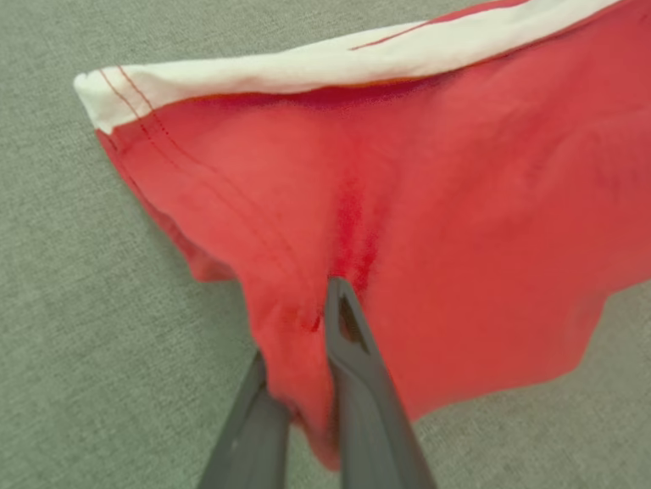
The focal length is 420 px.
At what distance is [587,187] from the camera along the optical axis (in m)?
0.155

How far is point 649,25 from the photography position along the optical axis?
20.7 centimetres

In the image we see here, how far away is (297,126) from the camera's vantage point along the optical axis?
149 mm

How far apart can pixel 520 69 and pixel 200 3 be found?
149 millimetres

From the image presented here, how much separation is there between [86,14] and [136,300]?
0.468 feet

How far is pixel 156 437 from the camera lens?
115mm

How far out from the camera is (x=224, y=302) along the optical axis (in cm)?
13.6

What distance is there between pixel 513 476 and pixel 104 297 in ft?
0.496

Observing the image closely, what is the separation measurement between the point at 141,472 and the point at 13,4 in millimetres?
209

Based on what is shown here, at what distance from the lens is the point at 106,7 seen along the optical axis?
0.191m

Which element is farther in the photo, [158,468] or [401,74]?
[401,74]

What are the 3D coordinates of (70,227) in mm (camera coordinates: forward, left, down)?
(137, 87, -6)

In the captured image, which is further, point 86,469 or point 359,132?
point 359,132

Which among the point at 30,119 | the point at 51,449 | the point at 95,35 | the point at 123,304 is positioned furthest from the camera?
the point at 95,35

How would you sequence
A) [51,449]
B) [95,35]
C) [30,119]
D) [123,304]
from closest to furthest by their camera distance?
[51,449], [123,304], [30,119], [95,35]

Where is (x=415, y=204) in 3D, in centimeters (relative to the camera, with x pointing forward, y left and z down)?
(13.5, -2.9, -1.3)

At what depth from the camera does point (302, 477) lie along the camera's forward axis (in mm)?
118

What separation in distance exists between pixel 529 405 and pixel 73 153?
19.3 cm

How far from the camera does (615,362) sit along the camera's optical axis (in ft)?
0.537

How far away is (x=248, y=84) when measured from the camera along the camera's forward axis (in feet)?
0.492

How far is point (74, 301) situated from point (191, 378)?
45 mm

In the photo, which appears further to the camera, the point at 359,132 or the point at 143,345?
the point at 359,132

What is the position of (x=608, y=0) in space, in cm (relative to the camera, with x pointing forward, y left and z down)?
(19.5, -13.0, -11.2)
